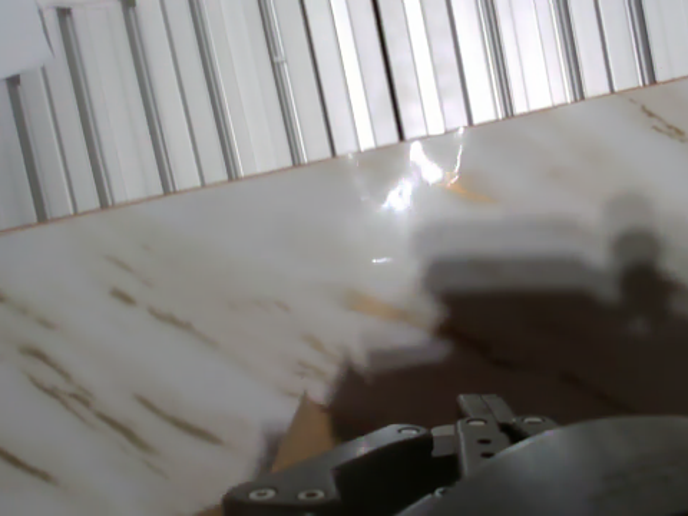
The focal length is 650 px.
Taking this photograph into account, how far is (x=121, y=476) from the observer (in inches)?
17.88

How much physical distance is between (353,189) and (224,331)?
0.425 ft

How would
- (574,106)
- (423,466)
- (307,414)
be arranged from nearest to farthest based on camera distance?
(423,466) < (307,414) < (574,106)

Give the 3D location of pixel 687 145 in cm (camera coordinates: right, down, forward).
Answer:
(21.7, -7.1, 40.2)

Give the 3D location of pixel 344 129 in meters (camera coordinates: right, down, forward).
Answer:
(0.001, -0.084, 0.426)

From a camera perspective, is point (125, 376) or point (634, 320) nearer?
point (634, 320)

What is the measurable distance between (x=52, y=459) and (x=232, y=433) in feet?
0.420

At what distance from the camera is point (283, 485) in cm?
11.1

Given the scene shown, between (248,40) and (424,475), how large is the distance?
0.361 metres

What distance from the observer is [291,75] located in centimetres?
42.8

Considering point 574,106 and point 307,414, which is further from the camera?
point 574,106

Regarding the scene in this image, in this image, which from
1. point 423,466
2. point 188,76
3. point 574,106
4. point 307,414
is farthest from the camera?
point 188,76

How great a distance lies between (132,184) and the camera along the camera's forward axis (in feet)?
1.458

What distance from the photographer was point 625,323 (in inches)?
16.24

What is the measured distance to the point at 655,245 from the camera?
408mm

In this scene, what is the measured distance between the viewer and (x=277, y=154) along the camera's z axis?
1.418 ft

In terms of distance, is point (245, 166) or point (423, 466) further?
point (245, 166)

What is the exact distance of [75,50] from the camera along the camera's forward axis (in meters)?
0.444

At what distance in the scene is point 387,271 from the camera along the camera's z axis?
42.8 cm

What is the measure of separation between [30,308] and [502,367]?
1.057 ft

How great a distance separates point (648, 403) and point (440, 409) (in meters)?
0.134

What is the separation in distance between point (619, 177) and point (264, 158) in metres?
0.231

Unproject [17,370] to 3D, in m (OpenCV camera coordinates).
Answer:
(-0.224, 0.077, 0.459)
